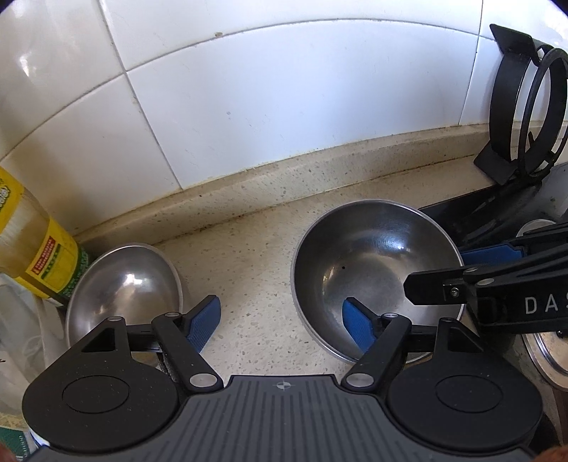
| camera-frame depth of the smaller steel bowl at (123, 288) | 186 mm |
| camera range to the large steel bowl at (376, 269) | 183 mm |
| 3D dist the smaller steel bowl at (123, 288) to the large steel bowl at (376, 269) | 198 mm |
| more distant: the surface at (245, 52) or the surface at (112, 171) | The surface at (112, 171) |
